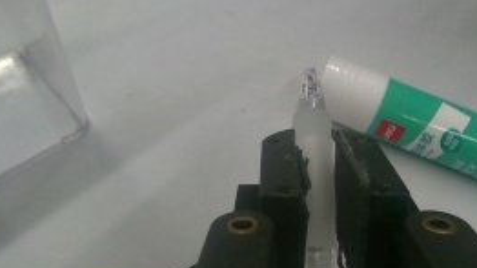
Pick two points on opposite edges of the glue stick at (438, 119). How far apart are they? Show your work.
Real span: about 2.4 cm
Opposite edges: (424, 156), (446, 100)
Span in pixels = sqrt((446 - 424)^2 + (156 - 100)^2) = 60 px
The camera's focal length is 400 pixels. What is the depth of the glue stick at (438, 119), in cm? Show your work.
Depth = focal length * real span / span in pixels = 400 * 2.4 / 60 = 16.0 cm
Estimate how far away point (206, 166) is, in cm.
15.5
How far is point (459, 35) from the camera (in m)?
0.229
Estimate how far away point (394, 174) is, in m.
0.081
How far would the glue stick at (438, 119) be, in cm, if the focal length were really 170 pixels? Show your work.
Depth = focal length * real span / span in pixels = 170 * 2.4 / 60 = 6.8 cm
